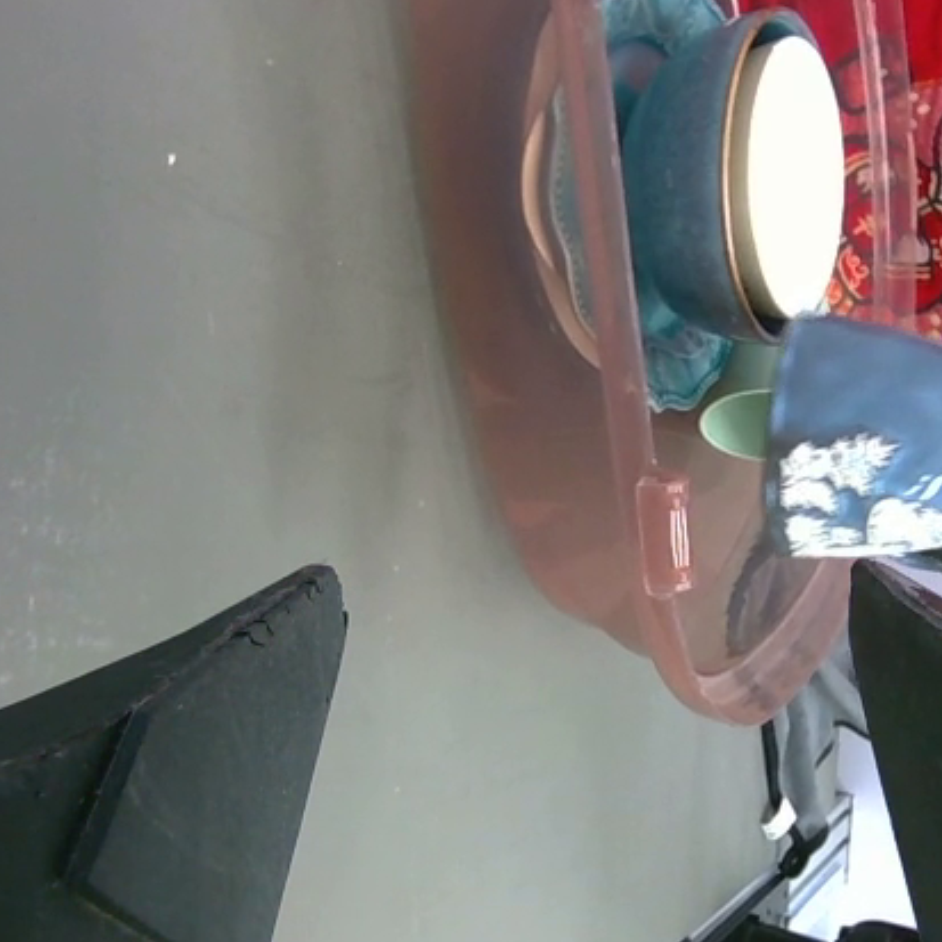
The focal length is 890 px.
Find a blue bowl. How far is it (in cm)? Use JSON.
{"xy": [678, 135], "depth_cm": 34.1}
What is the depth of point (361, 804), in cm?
33.2
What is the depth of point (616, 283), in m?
0.273
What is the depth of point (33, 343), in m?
0.226
